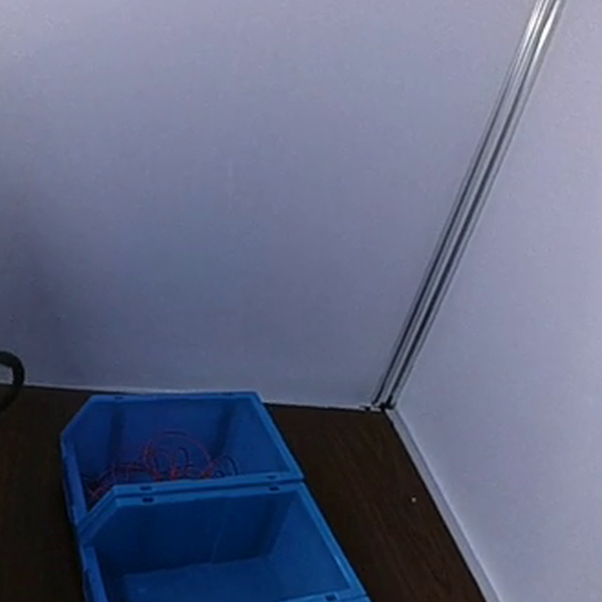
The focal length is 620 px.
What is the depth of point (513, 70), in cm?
76.7
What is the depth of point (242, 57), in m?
0.680
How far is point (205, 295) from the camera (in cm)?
87.9
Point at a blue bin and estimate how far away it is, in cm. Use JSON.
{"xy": [129, 445], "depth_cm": 71.6}
